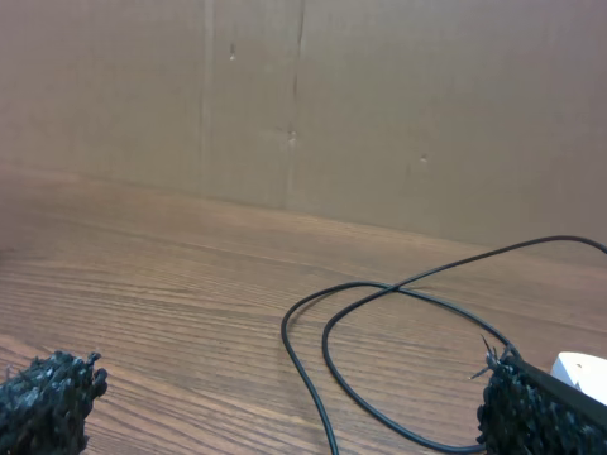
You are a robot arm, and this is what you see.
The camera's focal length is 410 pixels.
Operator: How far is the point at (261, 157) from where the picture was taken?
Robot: 64.4 cm
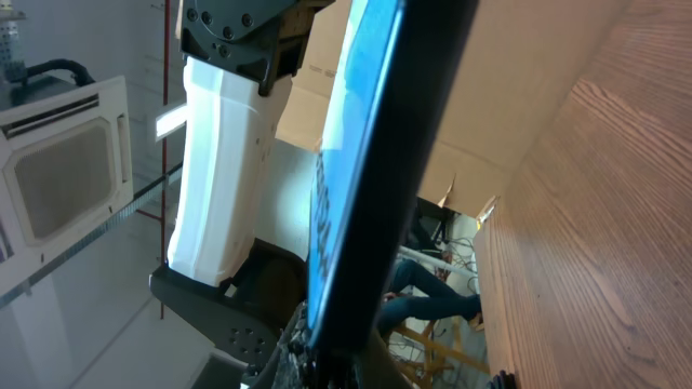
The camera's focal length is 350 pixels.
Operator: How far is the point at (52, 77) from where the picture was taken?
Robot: 253.8 cm
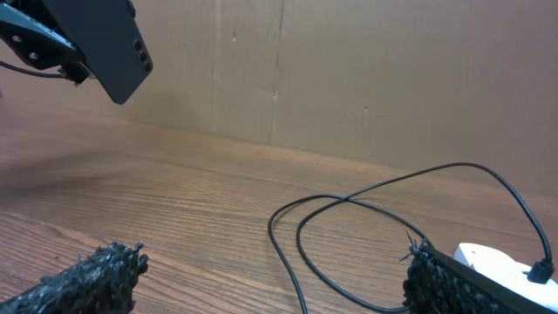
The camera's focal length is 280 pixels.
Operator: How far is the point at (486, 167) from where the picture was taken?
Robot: 56.9 cm
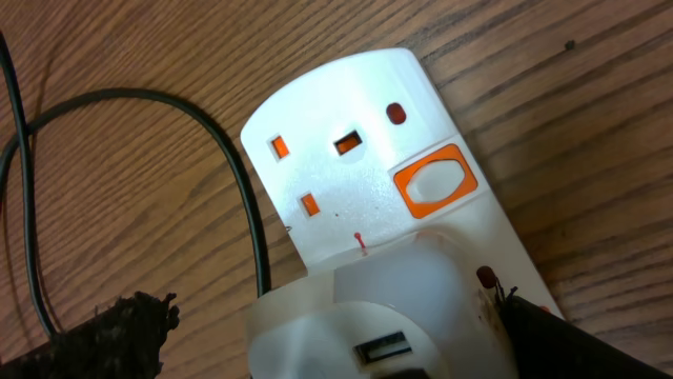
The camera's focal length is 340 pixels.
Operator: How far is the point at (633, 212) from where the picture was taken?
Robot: 10.4 cm
